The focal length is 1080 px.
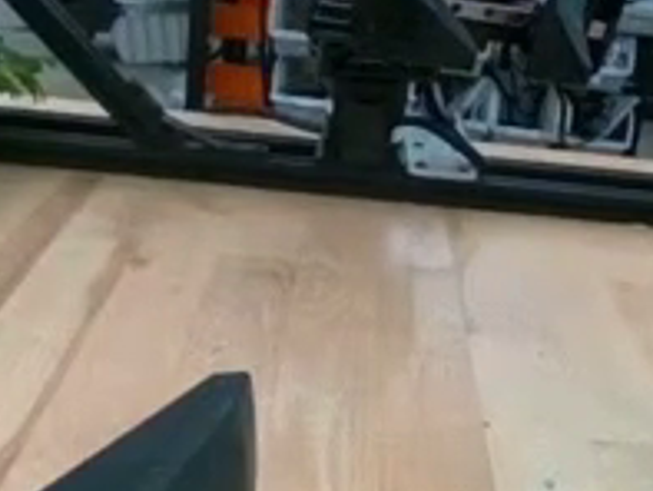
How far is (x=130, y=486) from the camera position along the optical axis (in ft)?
0.26

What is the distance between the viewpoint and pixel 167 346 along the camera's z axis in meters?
0.53

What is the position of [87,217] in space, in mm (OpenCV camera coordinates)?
(-145, -17, 681)

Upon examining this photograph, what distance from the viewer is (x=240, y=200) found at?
732 millimetres

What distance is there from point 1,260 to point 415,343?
0.23 m

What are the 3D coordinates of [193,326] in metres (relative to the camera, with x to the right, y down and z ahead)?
(-0.065, 0.041, 0.548)

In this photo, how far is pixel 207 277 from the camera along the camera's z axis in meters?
0.61

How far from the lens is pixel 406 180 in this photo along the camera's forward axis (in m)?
0.77

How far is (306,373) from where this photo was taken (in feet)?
1.68

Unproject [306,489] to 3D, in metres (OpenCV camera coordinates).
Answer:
(-0.007, 0.095, 0.422)

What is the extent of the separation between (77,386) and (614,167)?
0.51m

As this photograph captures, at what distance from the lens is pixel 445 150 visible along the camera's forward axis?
0.80 meters

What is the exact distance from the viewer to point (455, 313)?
0.59 m

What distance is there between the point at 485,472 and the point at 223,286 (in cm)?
21.2

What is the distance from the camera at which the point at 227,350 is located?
1.729ft
